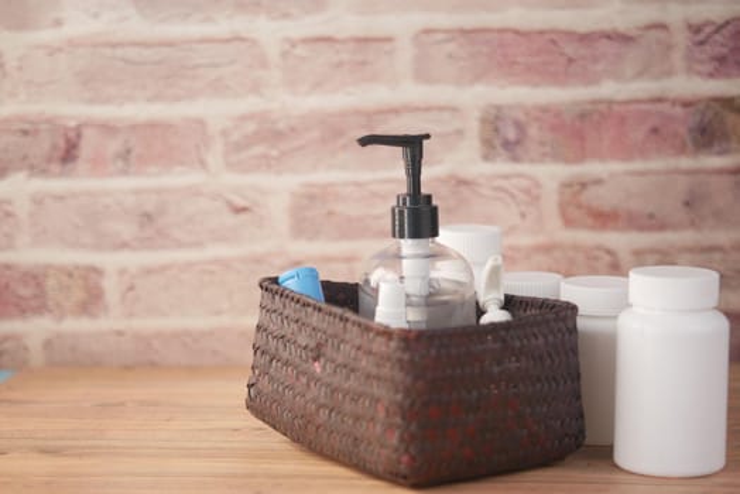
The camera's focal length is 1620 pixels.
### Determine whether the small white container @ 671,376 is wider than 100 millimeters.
no

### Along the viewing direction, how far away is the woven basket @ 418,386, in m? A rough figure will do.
Close to 0.88 meters.

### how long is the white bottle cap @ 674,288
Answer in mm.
I make the white bottle cap @ 674,288 about 49 millimeters.

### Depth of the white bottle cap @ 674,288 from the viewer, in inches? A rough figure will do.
Around 35 inches.

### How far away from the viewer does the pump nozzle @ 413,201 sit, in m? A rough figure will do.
Maybe 0.94 meters.

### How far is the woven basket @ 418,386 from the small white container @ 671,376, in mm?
About 145 millimeters, straight-line.

